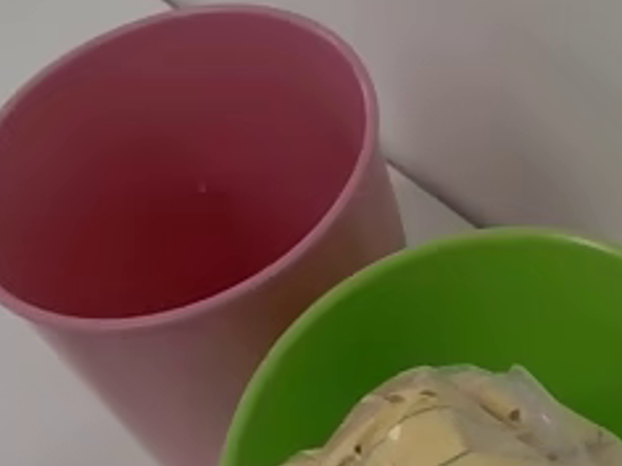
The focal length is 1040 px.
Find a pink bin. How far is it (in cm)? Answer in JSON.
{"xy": [162, 211], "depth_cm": 49.4}
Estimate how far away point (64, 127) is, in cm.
44.1
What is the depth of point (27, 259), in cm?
41.7
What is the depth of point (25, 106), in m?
0.423
